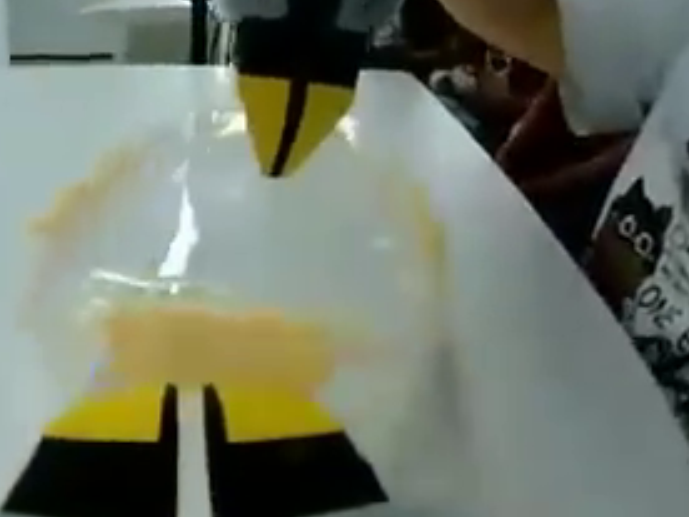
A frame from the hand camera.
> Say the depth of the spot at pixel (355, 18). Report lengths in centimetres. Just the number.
18.4
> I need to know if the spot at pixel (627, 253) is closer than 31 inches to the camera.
Yes.
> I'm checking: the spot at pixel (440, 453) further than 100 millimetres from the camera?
Yes.
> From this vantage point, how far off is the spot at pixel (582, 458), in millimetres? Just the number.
195
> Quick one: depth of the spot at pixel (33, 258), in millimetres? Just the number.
277
